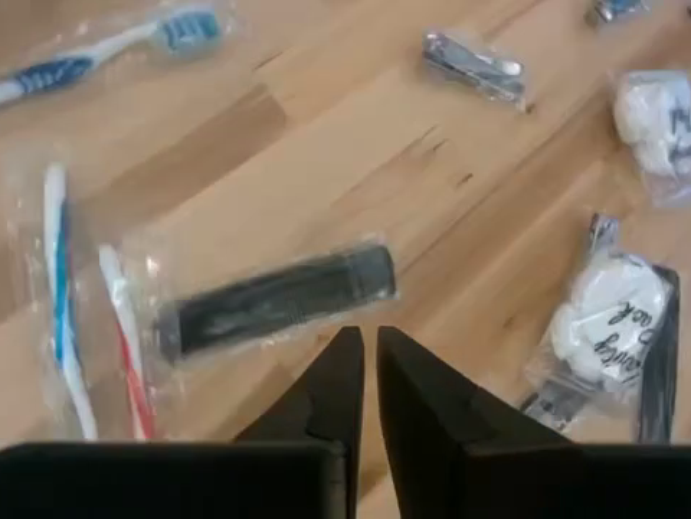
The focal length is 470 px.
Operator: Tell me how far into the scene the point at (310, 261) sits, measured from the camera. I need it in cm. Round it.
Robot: approx. 25 cm
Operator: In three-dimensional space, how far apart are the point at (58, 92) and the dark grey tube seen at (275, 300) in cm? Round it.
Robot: approx. 14 cm
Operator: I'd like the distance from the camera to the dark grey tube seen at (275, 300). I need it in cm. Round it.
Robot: approx. 24 cm
